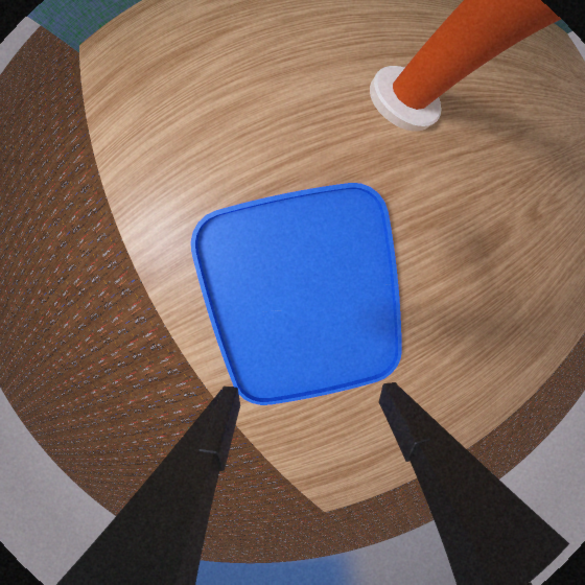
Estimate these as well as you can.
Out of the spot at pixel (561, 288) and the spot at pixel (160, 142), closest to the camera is the spot at pixel (160, 142).
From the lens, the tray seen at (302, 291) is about 9.9 inches away.
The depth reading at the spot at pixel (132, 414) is 50.3 inches.
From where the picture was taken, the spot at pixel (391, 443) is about 12.6 inches away.
